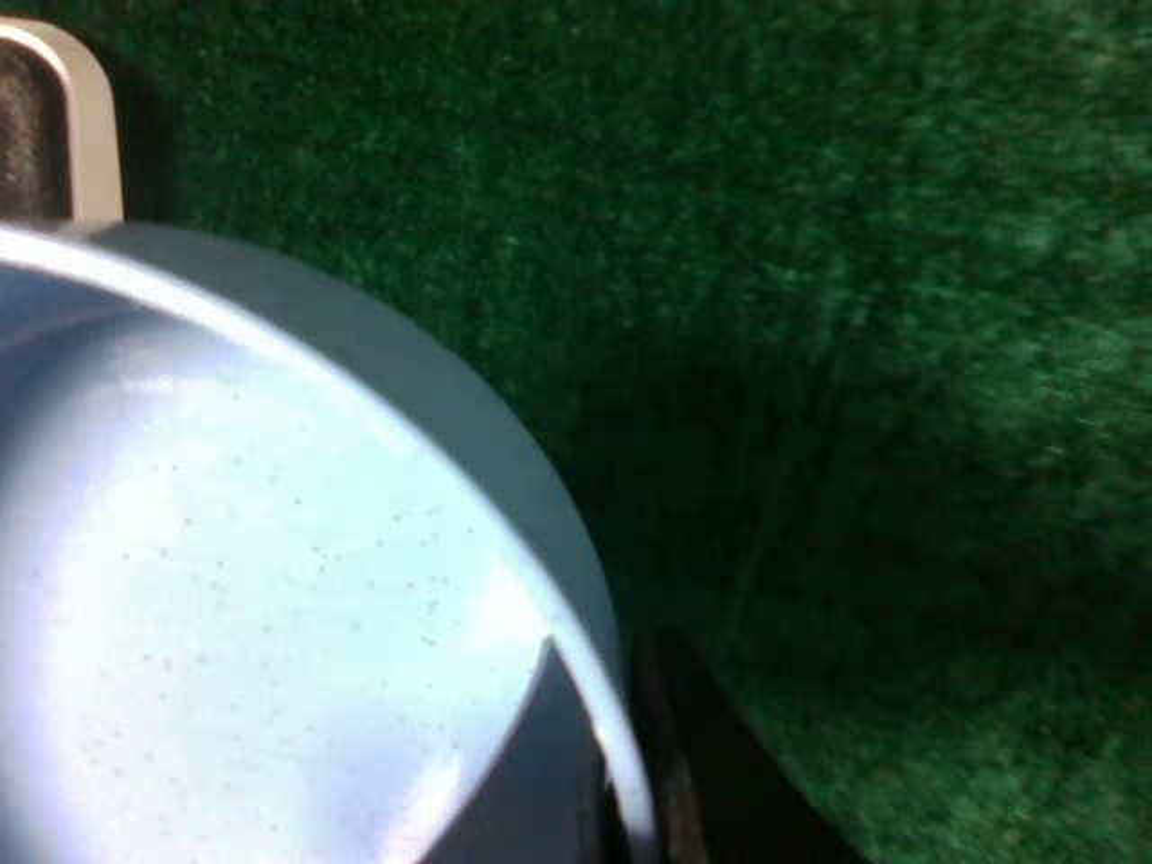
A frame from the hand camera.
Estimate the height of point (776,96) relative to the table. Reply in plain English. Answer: Its height is 0.000 meters.
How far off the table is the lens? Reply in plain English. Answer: The camera is at 0.262 meters.
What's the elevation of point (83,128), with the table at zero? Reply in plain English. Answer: Its height is 0.021 meters.
